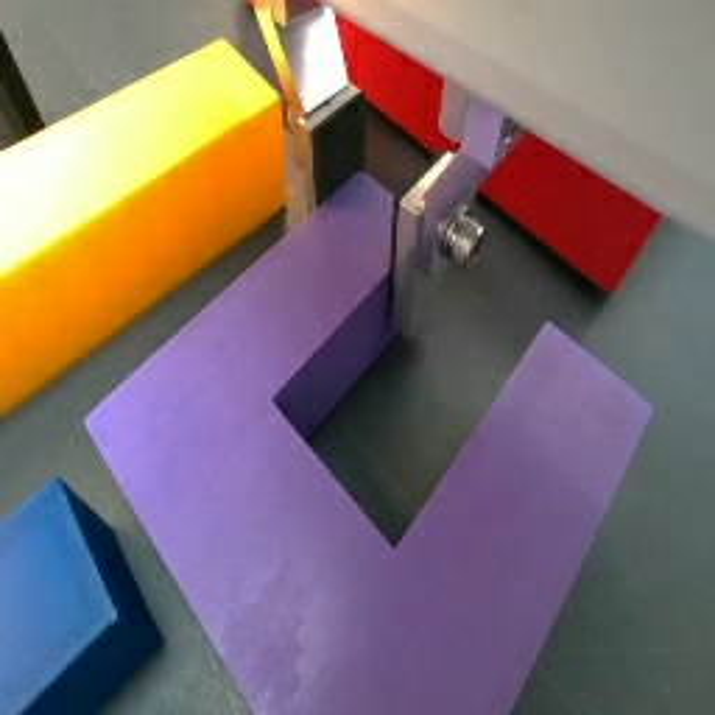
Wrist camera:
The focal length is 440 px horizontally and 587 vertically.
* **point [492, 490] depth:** 4 inches.
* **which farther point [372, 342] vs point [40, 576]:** Point [372, 342].
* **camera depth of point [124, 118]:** 6 inches.
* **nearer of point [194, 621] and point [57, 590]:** Point [57, 590].
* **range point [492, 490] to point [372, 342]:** 2 inches.
